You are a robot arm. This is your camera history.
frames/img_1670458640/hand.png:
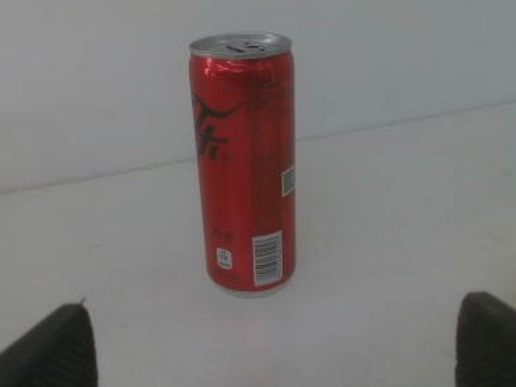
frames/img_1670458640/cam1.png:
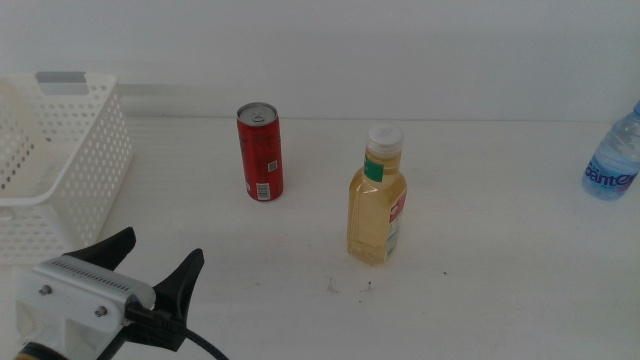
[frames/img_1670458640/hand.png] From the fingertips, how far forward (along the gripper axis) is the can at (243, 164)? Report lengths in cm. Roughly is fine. 19 centimetres.
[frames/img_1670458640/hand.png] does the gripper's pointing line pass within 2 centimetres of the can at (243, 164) No
